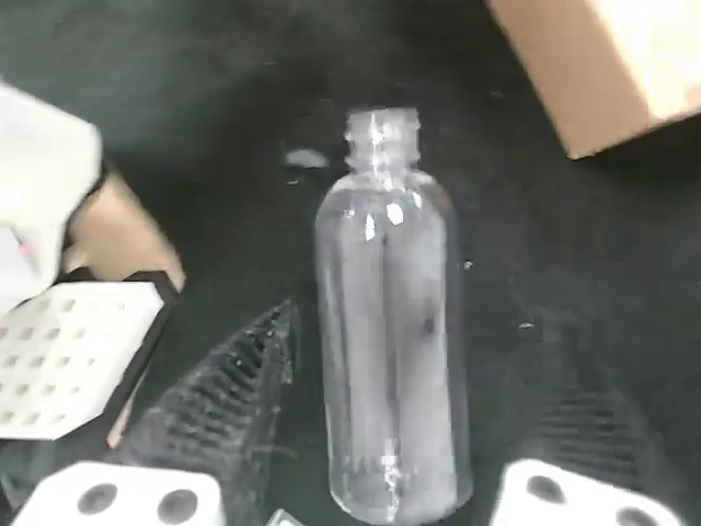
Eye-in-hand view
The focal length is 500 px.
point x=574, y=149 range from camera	17.0 centimetres
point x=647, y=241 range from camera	17.3 centimetres
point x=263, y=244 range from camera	18.1 centimetres
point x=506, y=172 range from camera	17.5 centimetres
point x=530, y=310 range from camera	17.4 centimetres
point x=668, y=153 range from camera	17.3 centimetres
